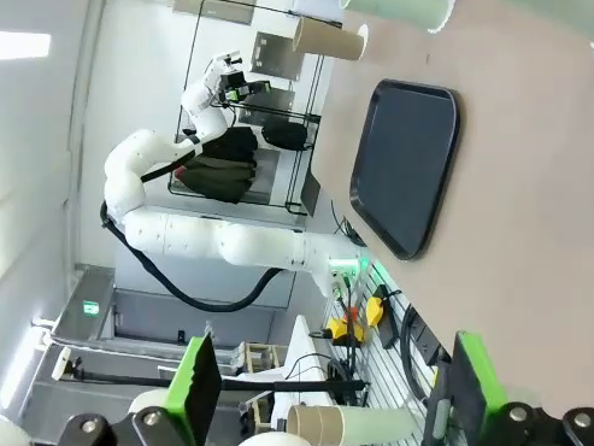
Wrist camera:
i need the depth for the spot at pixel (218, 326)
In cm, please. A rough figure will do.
Depth: 511 cm.
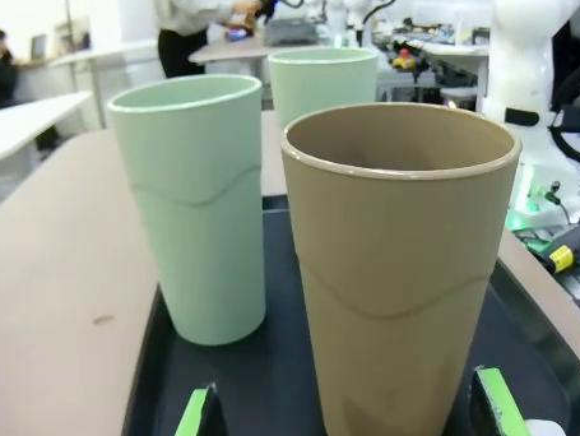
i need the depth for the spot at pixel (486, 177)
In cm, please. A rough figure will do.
Depth: 13 cm.
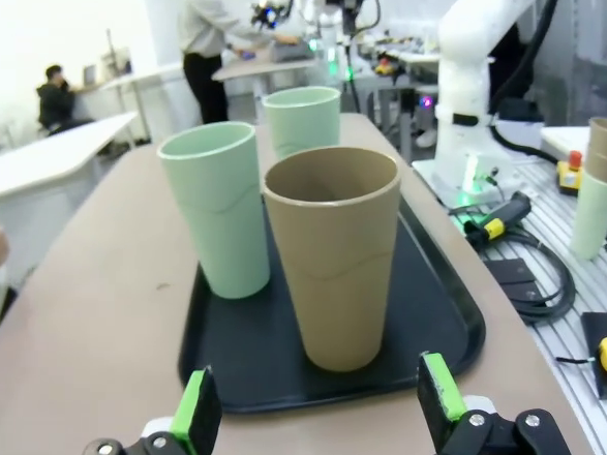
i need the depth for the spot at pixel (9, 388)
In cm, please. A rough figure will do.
Depth: 28 cm.
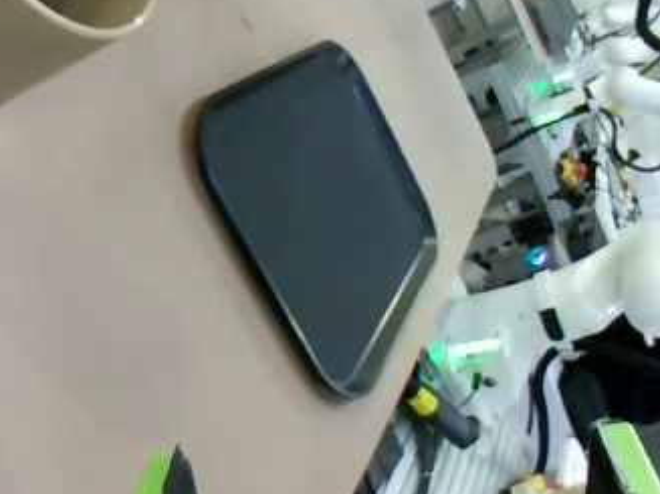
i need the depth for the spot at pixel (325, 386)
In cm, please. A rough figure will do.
Depth: 55 cm.
